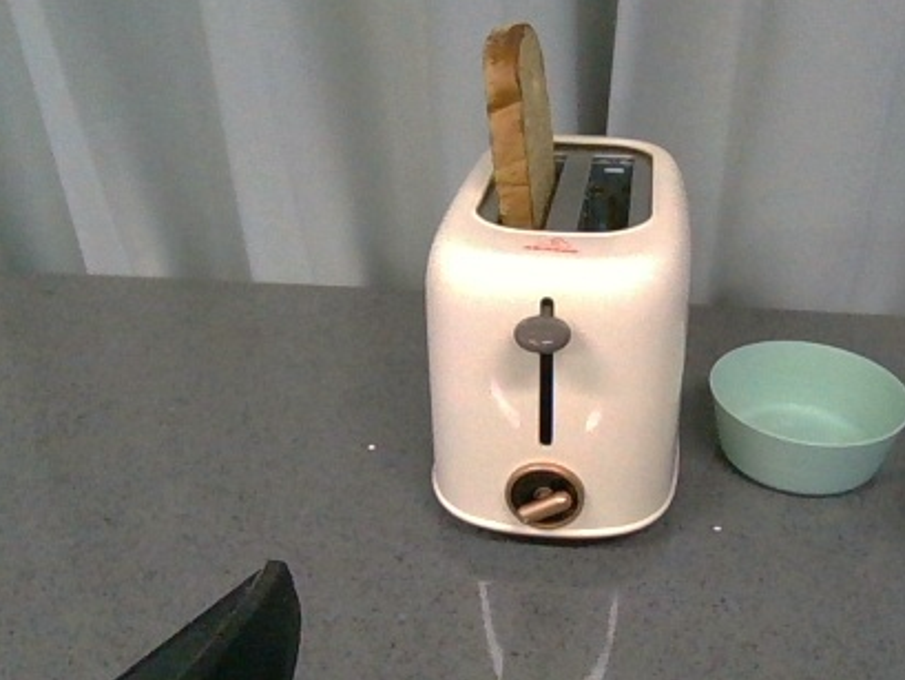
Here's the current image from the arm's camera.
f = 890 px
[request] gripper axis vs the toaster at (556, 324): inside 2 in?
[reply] no
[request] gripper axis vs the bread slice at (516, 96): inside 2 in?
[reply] yes
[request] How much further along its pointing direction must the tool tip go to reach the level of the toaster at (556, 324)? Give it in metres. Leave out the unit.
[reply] 0.272
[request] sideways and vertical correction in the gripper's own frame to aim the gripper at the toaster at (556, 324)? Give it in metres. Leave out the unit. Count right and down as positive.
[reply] (-0.011, 0.088)
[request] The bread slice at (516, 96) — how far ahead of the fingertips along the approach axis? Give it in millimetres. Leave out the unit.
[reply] 364
